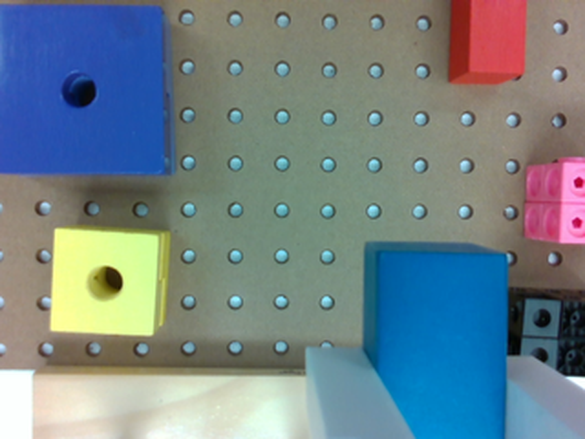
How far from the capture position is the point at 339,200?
306mm

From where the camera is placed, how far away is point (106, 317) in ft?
0.894

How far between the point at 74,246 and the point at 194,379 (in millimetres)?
90

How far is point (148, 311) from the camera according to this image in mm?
274

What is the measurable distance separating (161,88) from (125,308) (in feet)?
0.352

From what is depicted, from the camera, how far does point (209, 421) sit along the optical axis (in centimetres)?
29.1

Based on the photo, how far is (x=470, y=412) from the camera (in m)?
0.127

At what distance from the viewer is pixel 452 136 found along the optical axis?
308mm

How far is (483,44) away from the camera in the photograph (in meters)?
0.278

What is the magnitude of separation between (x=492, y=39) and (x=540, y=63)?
0.157 ft

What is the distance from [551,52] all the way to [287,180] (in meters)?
0.160

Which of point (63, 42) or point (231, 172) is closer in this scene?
point (63, 42)

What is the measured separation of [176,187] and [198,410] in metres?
0.117

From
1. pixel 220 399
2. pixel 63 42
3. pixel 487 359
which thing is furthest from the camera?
pixel 220 399

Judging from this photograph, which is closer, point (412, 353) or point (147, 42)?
point (412, 353)

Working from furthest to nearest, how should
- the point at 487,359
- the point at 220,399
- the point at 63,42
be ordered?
the point at 220,399 → the point at 63,42 → the point at 487,359

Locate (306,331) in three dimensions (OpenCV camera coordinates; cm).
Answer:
(0.7, 6.3, 30.8)

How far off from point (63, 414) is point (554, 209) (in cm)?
26.8

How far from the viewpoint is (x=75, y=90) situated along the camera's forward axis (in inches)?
11.04

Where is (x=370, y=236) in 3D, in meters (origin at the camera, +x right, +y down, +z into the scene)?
(0.042, 0.010, 0.308)

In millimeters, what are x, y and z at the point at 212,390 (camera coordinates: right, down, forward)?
(-42, 89, 290)

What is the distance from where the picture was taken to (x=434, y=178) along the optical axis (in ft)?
1.010

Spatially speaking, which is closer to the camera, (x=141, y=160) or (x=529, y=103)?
(x=141, y=160)
